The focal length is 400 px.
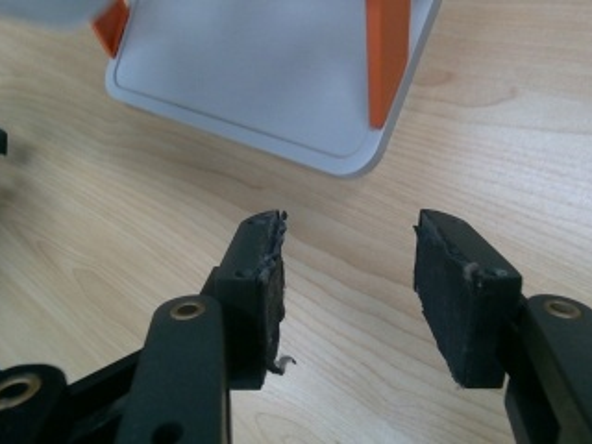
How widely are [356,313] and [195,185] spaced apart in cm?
14.4

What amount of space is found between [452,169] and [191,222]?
176 millimetres

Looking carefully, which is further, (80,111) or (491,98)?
(80,111)

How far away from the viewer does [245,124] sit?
258 millimetres

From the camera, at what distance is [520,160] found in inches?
7.30

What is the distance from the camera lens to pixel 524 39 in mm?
189

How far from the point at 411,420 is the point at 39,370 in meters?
0.19

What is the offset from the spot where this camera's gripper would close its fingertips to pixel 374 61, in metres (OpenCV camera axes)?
(0.020, -0.078, 0.065)

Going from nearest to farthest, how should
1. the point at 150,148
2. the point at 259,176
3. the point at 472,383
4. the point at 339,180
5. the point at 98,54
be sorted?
the point at 472,383, the point at 339,180, the point at 259,176, the point at 150,148, the point at 98,54

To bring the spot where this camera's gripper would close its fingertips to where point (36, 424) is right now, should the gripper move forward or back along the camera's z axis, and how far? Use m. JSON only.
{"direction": "back", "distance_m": 0.061}

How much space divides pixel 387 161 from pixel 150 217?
18.3cm

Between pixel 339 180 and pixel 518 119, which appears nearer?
pixel 518 119

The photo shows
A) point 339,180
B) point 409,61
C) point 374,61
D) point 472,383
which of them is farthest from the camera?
point 339,180

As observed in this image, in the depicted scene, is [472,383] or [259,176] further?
[259,176]

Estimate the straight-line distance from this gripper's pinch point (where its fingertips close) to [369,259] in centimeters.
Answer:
11.1

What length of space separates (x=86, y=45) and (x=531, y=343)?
1.356 feet

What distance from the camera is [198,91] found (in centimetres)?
28.1

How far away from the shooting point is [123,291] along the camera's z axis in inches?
12.37

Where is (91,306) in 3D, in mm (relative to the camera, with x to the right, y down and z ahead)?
(-164, 68, 331)

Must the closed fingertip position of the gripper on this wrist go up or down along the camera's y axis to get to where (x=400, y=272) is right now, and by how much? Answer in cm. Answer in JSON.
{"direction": "down", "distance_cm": 2.0}

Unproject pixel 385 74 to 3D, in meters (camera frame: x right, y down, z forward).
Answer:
(0.042, -0.069, 0.187)

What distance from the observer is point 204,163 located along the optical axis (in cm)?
28.4

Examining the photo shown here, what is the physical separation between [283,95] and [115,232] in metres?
0.18

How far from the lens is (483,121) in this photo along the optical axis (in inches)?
7.69

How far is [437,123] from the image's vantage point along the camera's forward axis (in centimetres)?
20.7

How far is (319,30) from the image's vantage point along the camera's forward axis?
23.7 centimetres

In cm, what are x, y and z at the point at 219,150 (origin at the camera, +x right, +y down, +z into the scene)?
(-5.2, -4.9, 27.8)
